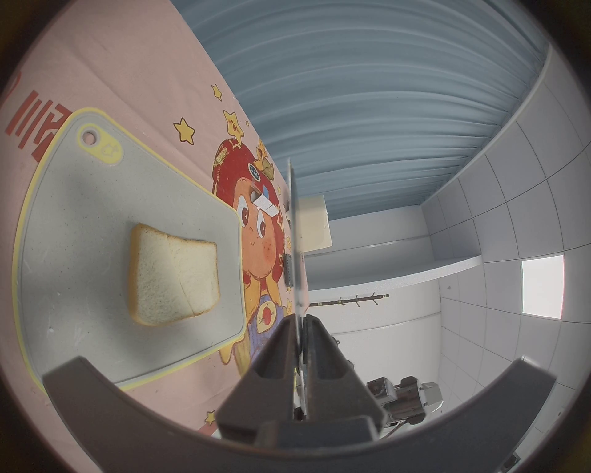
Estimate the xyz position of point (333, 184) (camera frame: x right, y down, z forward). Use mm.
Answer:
(424, -567, 1734)

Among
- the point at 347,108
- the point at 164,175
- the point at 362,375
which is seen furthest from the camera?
the point at 362,375

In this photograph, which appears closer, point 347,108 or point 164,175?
point 164,175

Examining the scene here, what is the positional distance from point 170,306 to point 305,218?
553 millimetres

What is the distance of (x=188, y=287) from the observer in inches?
5.10

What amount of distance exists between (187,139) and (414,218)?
11.192ft

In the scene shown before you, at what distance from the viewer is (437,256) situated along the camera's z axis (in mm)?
2260

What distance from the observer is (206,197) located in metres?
0.189

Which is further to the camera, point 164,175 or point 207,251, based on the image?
point 207,251

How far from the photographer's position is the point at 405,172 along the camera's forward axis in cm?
155.0

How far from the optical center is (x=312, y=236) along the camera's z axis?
68.1cm

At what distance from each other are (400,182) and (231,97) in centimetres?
213.8

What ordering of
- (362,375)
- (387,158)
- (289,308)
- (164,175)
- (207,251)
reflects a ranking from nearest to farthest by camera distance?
(164,175) → (207,251) → (289,308) → (387,158) → (362,375)

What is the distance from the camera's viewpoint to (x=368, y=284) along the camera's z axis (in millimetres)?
1634

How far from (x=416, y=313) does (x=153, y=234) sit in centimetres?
337.9

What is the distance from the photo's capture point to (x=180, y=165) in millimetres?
150

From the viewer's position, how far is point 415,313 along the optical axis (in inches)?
87.55

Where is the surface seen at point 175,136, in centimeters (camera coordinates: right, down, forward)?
(-14.0, -11.5, 13.9)

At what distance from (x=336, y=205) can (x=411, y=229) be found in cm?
159.6

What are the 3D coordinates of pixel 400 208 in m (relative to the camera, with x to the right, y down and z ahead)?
(1.987, -0.498, 2.688)

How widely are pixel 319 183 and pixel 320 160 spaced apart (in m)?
0.379

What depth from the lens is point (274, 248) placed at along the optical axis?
42.7 centimetres
